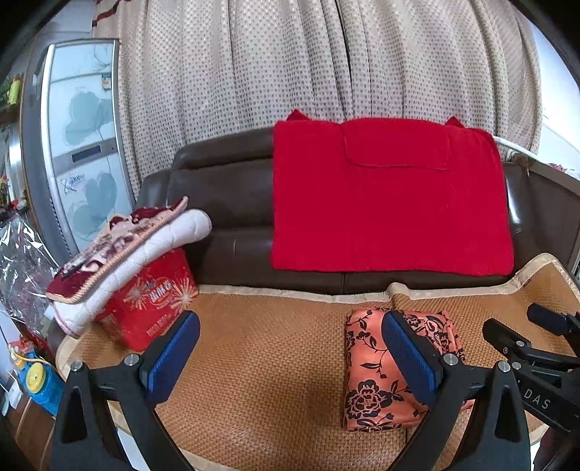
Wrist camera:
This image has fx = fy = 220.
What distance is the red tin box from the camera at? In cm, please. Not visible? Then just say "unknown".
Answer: 50.4
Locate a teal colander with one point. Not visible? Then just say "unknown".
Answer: unknown
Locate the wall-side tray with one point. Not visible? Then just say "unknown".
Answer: unknown
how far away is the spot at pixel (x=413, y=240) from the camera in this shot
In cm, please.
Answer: 61.3
